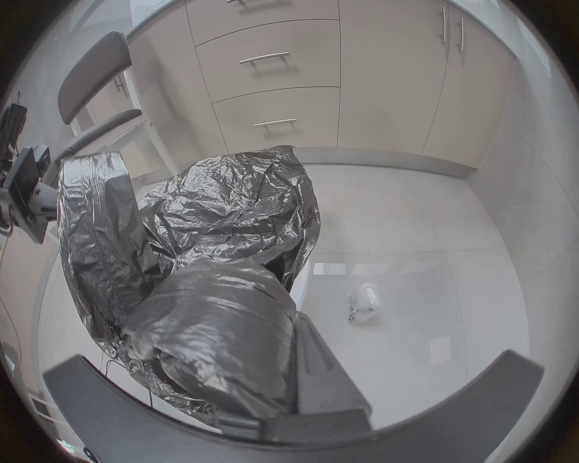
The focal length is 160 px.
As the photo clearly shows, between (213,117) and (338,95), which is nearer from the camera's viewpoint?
(338,95)

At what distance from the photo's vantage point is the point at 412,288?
329 mm

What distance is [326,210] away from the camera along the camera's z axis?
1.678 feet

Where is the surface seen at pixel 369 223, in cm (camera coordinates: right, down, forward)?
(25.3, -2.7, 46.2)

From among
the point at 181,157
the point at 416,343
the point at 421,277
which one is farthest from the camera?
the point at 181,157

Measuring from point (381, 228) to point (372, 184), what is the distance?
22.1 centimetres

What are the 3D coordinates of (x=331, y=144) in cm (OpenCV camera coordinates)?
(16.3, -34.0, 54.8)

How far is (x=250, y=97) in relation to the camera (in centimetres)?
42.2

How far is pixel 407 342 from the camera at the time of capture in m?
0.258

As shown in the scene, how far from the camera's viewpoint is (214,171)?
0.671ft

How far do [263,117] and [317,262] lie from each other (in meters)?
0.529

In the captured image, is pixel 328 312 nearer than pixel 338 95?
Yes

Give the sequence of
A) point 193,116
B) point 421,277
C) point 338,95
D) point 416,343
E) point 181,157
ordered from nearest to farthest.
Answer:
point 416,343 < point 421,277 < point 338,95 < point 193,116 < point 181,157

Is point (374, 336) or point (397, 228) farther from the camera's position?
point (397, 228)

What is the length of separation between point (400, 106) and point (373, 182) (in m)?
0.311

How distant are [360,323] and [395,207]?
0.410 metres

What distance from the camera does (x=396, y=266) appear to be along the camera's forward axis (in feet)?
1.220

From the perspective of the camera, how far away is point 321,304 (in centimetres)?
34.3

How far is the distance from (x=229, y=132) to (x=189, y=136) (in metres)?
0.195

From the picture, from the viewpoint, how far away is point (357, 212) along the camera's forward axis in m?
0.493

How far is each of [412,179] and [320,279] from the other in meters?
0.638

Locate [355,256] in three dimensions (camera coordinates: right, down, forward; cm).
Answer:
(17.9, 6.7, 40.3)

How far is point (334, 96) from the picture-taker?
1.314 feet
